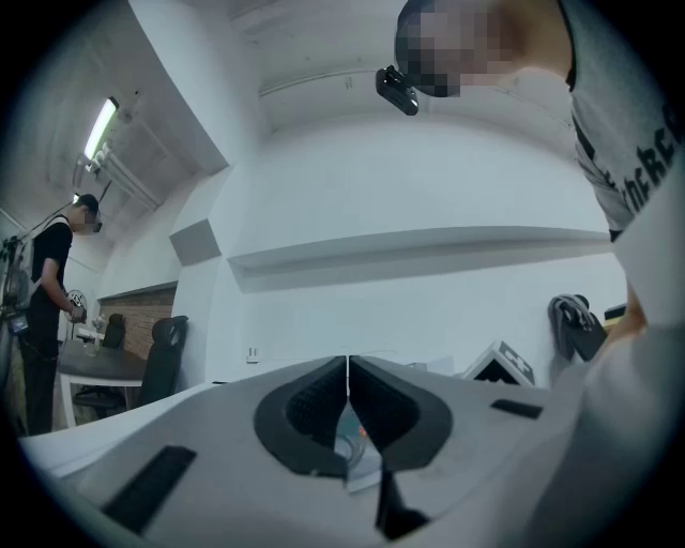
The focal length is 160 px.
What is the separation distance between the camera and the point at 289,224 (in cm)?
71.5

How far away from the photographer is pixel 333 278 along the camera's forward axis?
763 millimetres

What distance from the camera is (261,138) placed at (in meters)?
1.05

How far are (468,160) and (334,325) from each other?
49.28 inches

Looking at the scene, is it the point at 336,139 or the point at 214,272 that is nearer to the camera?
the point at 214,272

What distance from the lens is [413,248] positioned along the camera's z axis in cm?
75.3

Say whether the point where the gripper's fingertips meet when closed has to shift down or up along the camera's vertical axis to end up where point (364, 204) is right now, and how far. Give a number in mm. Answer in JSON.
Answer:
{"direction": "up", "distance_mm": 361}

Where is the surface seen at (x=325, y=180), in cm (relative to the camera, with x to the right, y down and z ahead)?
(-9.1, -49.2, 78.2)

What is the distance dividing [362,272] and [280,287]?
41.6 centimetres

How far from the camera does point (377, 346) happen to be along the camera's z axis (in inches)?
25.03

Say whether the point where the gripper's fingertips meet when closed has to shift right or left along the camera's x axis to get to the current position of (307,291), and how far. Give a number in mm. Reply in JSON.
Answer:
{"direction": "left", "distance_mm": 178}

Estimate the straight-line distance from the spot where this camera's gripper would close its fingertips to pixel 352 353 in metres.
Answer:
0.60

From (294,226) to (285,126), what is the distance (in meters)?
1.28

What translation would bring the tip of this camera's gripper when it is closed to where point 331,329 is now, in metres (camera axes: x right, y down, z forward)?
(-0.060, 0.195, 0.578)

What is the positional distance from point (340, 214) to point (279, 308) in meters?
0.53

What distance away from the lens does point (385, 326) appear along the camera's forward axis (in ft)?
2.16

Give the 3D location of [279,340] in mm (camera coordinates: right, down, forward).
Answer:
(-299, 322, 702)

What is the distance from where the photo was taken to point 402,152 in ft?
2.62

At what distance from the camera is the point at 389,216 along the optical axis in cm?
65.3

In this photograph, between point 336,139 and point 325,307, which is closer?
point 325,307

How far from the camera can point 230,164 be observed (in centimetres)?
75.7

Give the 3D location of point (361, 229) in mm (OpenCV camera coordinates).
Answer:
(75, -180, 651)

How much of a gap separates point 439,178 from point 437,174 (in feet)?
0.09

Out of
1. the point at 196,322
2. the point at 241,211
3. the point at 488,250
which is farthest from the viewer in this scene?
the point at 241,211

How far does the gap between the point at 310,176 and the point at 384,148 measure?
490 mm

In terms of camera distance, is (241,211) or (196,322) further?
(241,211)

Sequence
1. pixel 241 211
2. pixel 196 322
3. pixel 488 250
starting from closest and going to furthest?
pixel 196 322
pixel 488 250
pixel 241 211
